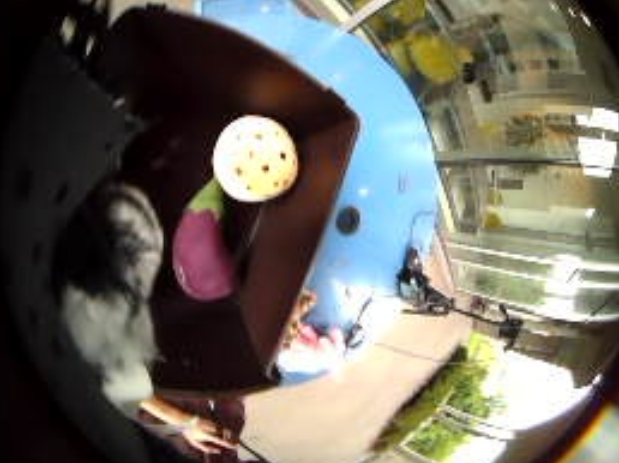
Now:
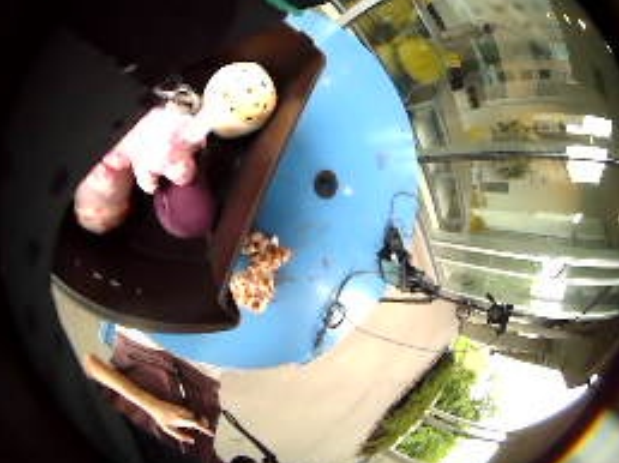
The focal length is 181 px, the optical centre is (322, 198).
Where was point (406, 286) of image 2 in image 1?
[424, 306]
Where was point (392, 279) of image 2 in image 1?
[410, 300]
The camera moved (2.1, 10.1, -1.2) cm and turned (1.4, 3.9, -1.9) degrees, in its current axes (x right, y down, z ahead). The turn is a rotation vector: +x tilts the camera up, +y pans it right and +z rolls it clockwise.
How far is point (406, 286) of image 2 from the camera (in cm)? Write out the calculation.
In image 1: (424, 306)
Lens distortion: too large to triangulate
Estimated depth ≈ 54.0 cm
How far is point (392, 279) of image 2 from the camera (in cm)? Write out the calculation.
In image 1: (410, 300)
Lens distortion: too large to triangulate
Estimated depth ≈ 59.6 cm
